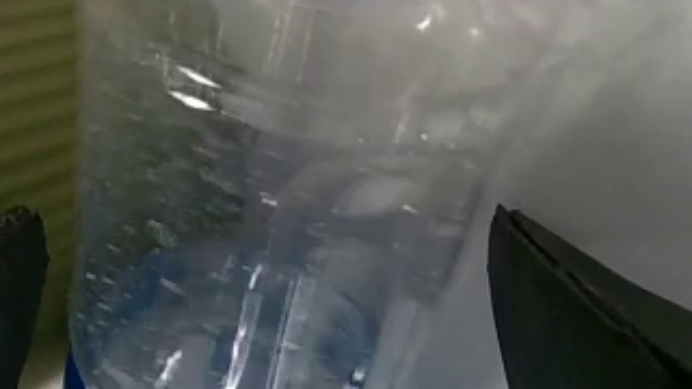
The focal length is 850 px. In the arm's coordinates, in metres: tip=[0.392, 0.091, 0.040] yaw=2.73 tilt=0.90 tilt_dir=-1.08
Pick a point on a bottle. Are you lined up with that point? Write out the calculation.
Bottle: at (318, 18)
Where the gripper would land, going straight down: (267, 232)
Error right in the picture ≈ 0.006 m
Error up in the picture ≈ 0.038 m
Picture right, in the arm's axes = (cos(yaw), sin(yaw)) = (cos(2.73), sin(2.73)) = (-0.916, 0.400)
Picture up, in the arm's axes = (-sin(yaw), cos(yaw)) = (-0.400, -0.916)
Move = error right × picture right + error up × picture up = 0.006 × (-0.916, 0.400) + 0.038 × (-0.400, -0.916) = (-0.021, -0.032) m
Goal = tip + move = (0.392, 0.091) + (-0.021, -0.032) = (0.371, 0.059) m
Distance to move = √((-0.021)² + (-0.032)²) = 0.038 m
Lined up (within 0.02 m)? 0.038 ≥ 0.02, so no
